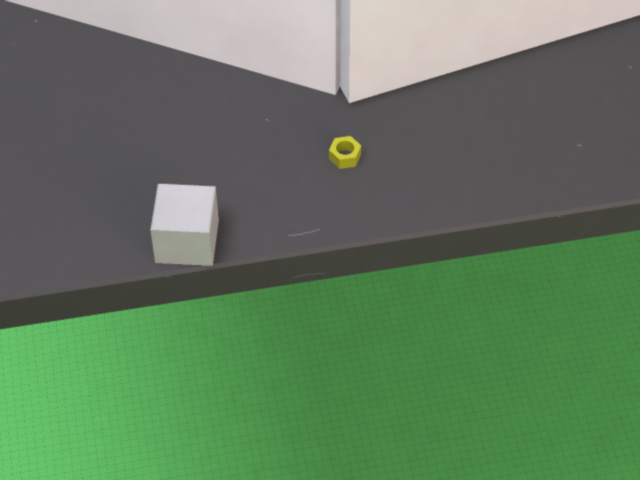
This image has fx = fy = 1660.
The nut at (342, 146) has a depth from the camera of 96 cm.
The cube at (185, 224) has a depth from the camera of 89 cm.
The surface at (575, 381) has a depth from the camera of 196 cm.
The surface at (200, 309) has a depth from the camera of 203 cm.
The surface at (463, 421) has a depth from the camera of 193 cm.
